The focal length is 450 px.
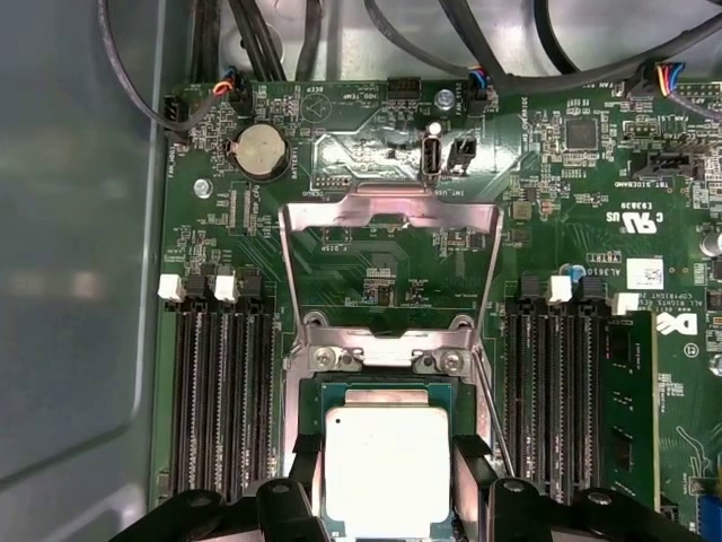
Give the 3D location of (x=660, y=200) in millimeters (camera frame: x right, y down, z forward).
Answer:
(112, -29, 165)

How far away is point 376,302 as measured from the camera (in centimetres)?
17.0

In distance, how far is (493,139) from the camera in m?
0.171

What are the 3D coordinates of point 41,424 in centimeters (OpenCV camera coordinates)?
(-8.7, 4.0, 12.0)

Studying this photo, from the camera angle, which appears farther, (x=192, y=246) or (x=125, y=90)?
(x=192, y=246)

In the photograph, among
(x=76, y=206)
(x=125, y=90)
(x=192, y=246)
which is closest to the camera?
(x=76, y=206)

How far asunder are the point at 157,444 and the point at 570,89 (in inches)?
8.24

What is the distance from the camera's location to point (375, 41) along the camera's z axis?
19.2 cm

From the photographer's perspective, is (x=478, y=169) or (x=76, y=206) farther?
(x=478, y=169)

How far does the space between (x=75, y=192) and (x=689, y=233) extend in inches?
8.25

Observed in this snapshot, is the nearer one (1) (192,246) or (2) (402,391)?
(2) (402,391)

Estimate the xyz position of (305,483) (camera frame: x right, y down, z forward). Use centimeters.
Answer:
(-1.5, 5.4, 11.7)

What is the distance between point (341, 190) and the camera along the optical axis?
174 mm

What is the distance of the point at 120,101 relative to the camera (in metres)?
0.152

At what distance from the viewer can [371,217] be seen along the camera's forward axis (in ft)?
0.562

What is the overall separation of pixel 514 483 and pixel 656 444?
0.054 m

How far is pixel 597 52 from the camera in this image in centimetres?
18.3

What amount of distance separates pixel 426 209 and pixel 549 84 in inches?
2.50

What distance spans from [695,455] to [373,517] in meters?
0.117

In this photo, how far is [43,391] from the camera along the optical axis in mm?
121

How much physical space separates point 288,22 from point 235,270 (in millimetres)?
116

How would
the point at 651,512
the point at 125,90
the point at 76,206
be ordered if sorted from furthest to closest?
the point at 125,90 → the point at 76,206 → the point at 651,512

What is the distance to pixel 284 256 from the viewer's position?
0.172 metres
